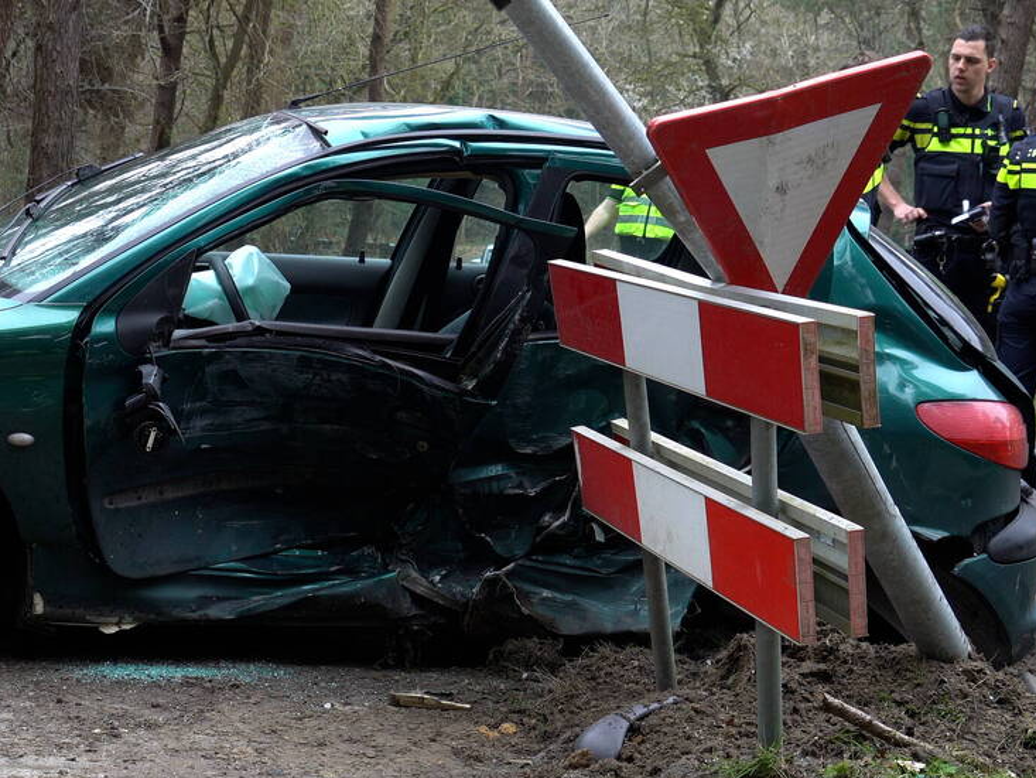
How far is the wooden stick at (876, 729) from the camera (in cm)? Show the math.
Endpoints: (820, 696), (942, 757)
True size ≈ 33.8 cm
Size in the image = √((942 - 820)² + (757 - 696)²) = 136 px
Focal length ≈ 1600 px
Depth = focal length · true size / size in the image = 1600 · 33.8 / 136 = 397.6 cm
